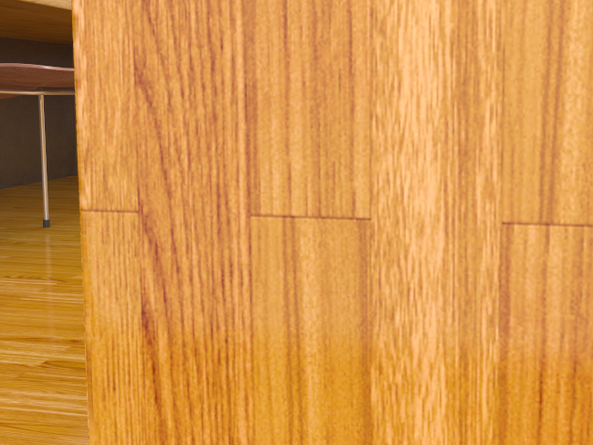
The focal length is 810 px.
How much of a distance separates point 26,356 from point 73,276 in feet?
1.57

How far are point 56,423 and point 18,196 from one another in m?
2.06

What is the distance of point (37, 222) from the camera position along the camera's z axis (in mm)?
2198

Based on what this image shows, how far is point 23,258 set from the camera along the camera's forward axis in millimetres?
1716

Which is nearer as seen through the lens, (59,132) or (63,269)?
(63,269)

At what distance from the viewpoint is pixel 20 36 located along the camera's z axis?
293 cm

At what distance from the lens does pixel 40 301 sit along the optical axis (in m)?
1.35

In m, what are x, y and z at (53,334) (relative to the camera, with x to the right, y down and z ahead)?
(-0.35, 0.16, 1.16)

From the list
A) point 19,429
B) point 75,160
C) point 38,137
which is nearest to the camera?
point 19,429

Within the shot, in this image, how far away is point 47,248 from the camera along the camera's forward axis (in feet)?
5.99

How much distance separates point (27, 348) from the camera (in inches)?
43.4

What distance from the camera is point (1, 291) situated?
142cm

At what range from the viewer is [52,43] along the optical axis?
10.8ft

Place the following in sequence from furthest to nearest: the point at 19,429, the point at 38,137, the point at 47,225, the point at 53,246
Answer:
the point at 38,137 > the point at 47,225 > the point at 53,246 > the point at 19,429

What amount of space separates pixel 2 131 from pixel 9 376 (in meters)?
2.20

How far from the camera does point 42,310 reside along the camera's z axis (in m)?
1.30

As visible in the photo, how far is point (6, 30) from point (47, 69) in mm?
1202

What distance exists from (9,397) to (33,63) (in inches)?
97.9

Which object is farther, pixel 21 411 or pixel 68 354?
pixel 68 354

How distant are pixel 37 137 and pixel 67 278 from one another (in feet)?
6.08

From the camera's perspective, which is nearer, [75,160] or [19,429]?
[19,429]

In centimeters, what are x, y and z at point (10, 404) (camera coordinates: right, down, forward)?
(-31, 20, 91)

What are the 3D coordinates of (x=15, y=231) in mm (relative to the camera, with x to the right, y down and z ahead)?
(-707, 22, 2054)
